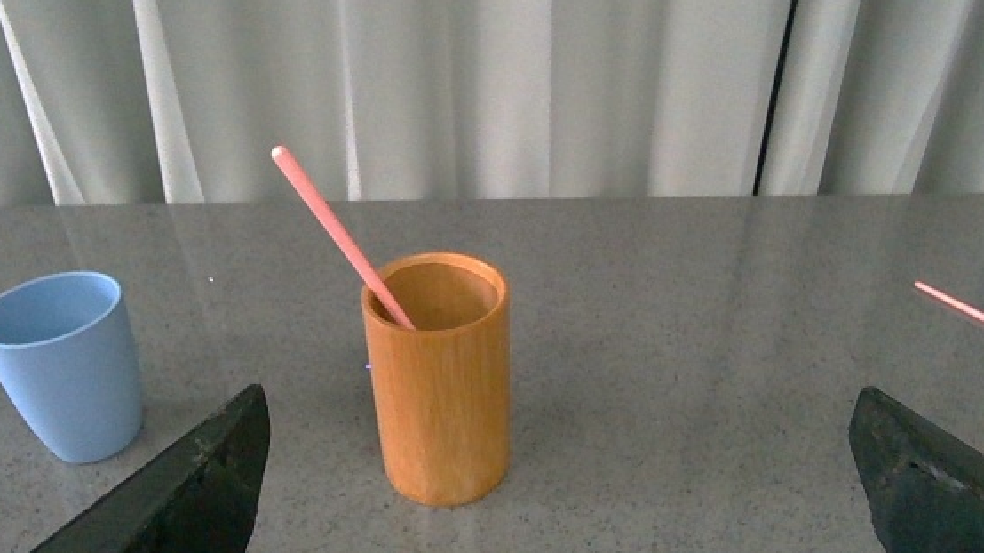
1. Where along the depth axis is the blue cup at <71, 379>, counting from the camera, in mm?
399
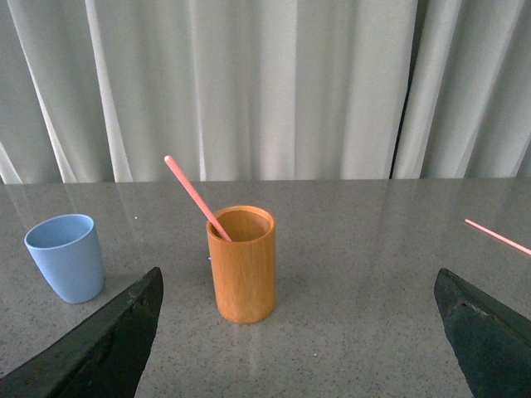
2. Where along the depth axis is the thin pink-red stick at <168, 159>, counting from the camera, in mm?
313
